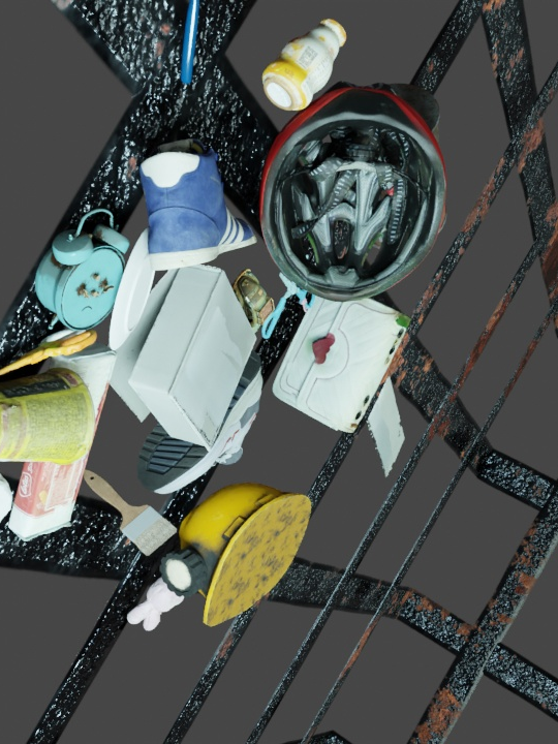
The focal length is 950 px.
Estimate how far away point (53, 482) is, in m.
1.014
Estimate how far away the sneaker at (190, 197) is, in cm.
100.0
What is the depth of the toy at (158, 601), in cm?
141.8
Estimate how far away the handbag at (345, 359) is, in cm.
142.4
